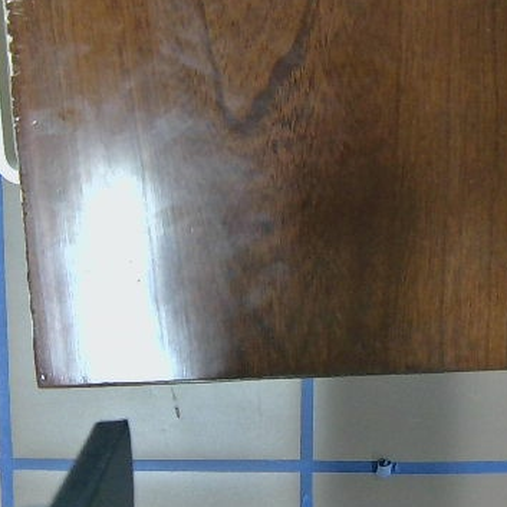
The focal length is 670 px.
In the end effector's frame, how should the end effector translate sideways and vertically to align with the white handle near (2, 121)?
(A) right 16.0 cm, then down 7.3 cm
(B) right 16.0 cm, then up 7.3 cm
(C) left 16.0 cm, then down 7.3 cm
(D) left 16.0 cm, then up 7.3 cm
D
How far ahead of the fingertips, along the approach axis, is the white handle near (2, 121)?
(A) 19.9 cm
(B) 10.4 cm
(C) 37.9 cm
A
